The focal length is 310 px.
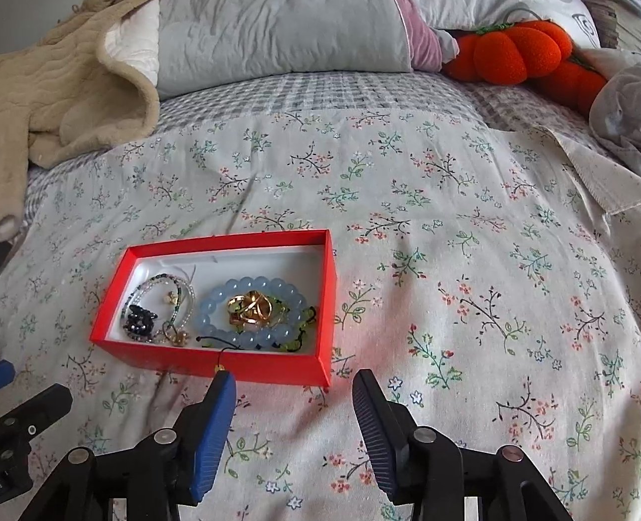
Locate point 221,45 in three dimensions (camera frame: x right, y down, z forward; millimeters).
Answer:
(-200, -484, 531)

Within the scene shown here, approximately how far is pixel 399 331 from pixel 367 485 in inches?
4.25

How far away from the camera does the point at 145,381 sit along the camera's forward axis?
0.21 m

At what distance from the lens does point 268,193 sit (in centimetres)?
34.9

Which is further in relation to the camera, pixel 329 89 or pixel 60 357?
pixel 329 89

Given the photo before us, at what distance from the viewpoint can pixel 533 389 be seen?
16.8 centimetres

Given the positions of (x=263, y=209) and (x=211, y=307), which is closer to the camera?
(x=211, y=307)

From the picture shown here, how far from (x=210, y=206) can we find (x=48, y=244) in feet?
1.04

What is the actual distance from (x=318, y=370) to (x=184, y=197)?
32.4 cm

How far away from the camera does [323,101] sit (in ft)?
1.44

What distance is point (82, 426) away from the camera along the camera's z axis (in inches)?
7.13

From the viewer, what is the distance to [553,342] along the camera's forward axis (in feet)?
0.62

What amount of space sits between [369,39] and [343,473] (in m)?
0.66

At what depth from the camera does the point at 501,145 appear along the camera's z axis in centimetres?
35.8

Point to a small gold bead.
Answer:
(220,368)

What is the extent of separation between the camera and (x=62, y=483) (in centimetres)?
3.8

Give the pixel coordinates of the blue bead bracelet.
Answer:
(213,305)

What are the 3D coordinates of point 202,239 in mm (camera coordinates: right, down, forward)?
(-89, -17, 222)

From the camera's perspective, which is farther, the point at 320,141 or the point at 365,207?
the point at 320,141
